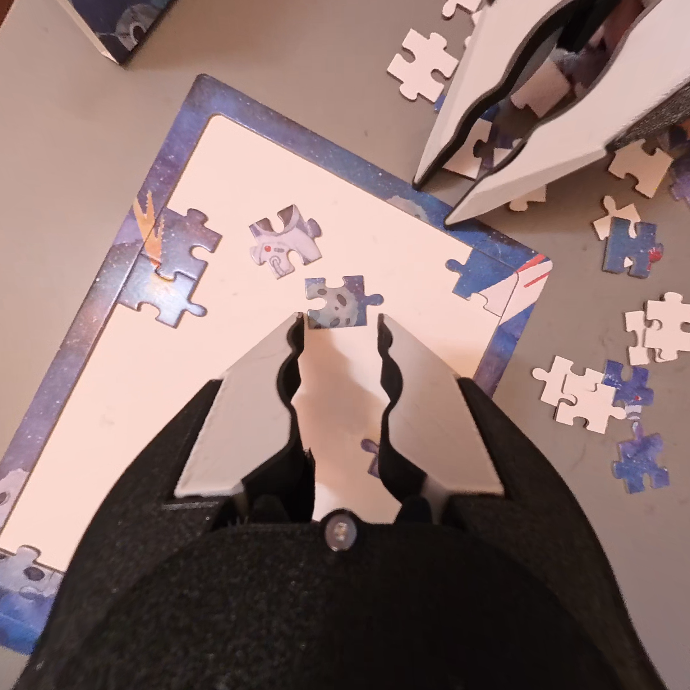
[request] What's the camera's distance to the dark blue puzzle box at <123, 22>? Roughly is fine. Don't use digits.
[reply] Fourteen centimetres.
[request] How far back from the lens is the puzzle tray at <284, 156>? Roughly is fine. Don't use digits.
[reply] Fifteen centimetres.
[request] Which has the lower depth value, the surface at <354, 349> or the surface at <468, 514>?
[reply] The surface at <468, 514>.
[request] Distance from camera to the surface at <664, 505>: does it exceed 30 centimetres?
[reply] No.
